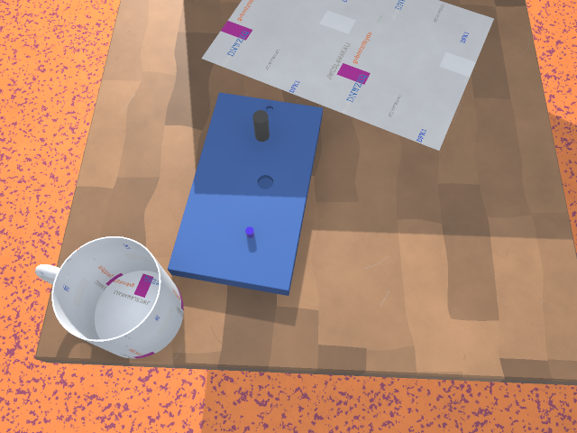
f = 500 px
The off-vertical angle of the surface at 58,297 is 0 degrees.
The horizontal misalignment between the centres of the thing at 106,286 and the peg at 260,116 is 21.7 centimetres.
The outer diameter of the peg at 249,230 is 0.8 centimetres.
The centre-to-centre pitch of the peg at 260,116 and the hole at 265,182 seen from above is 5.6 centimetres.
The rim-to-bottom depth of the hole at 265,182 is 0.6 centimetres.
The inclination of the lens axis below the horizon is 66 degrees.
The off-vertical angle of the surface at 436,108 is 90 degrees.
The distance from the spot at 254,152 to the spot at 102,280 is 19.5 centimetres.
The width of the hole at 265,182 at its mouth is 1.6 centimetres.
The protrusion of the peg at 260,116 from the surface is 3.4 centimetres.
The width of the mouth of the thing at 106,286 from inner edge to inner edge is 8.2 centimetres.
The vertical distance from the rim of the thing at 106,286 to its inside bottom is 8.8 centimetres.
